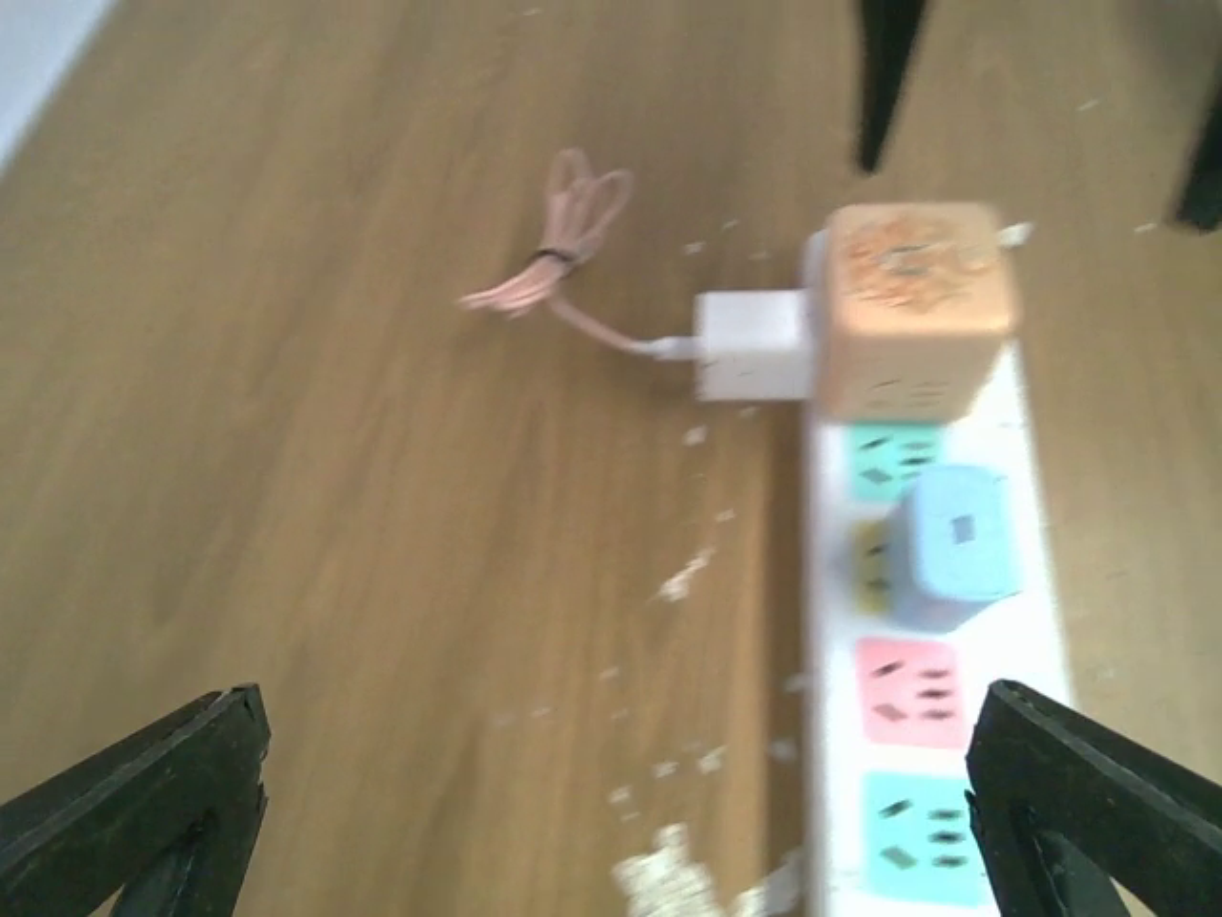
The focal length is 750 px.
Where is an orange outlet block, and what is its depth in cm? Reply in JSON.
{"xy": [923, 295], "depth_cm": 23.6}
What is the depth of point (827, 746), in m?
0.236
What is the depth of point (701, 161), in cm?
39.6
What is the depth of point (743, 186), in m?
0.384
